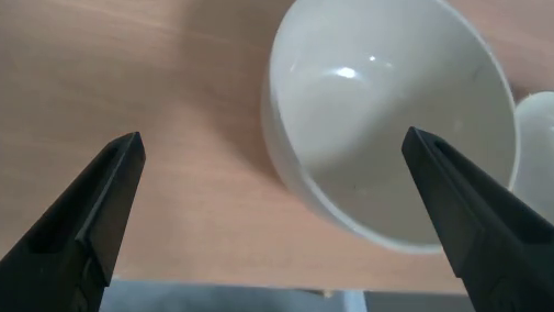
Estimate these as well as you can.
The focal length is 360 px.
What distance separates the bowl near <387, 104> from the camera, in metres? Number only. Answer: 0.243
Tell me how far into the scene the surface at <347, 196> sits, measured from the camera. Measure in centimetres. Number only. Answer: 22.0
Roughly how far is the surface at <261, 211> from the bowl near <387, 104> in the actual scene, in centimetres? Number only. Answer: 11.3
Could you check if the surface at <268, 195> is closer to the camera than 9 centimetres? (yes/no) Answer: No
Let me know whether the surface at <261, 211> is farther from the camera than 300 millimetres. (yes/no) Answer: No
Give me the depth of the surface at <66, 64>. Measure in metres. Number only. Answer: 0.180
